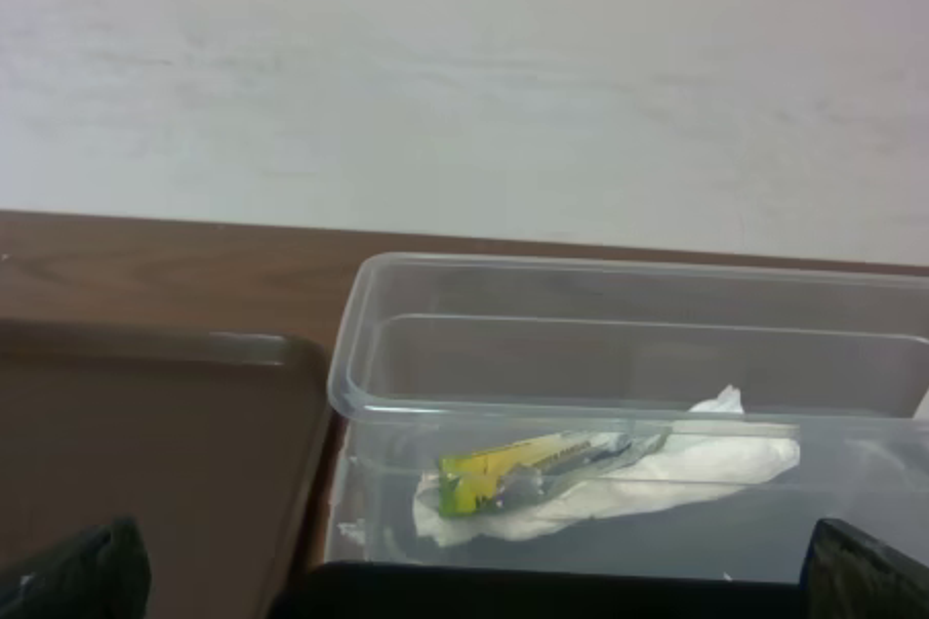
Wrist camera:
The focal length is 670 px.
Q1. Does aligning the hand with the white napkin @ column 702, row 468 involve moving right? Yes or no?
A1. Yes.

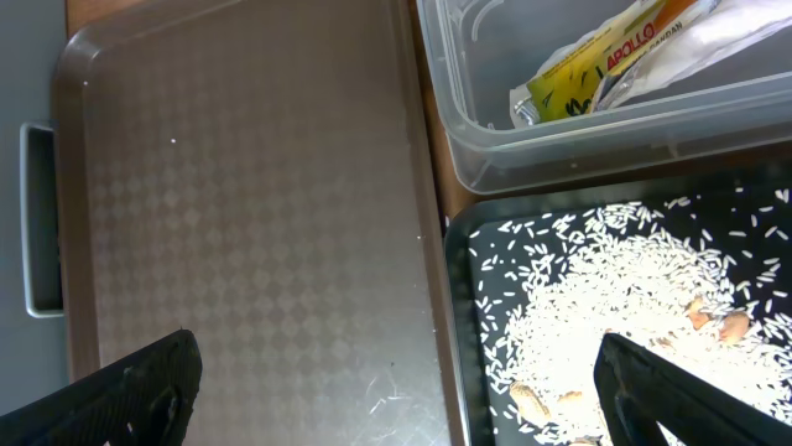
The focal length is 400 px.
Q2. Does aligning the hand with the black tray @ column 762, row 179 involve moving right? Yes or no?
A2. Yes.

